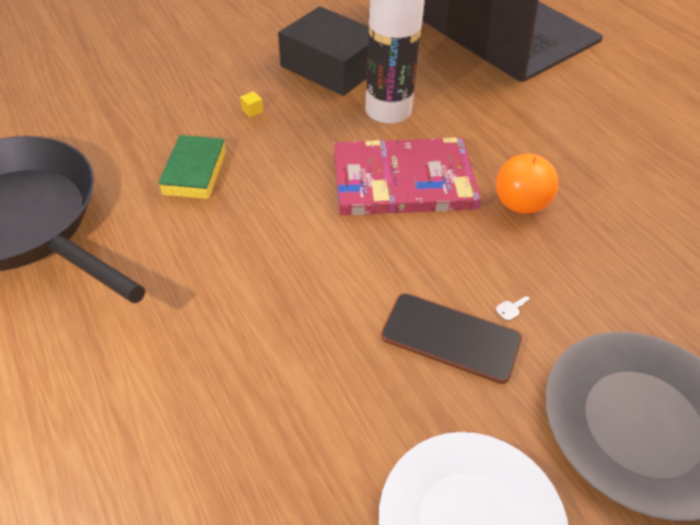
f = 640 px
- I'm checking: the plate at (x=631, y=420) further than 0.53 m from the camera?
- yes
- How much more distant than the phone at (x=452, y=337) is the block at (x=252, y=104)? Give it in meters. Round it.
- 0.26 m
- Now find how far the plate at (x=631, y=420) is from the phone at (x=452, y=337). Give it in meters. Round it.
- 0.21 m
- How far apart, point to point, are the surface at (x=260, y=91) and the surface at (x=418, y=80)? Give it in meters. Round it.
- 0.27 m
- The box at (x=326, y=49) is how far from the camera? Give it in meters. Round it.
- 1.04 m
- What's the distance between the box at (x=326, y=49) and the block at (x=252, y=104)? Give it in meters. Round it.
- 0.15 m
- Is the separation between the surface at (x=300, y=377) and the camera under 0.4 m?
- no
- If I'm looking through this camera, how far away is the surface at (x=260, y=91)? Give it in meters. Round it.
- 1.08 m
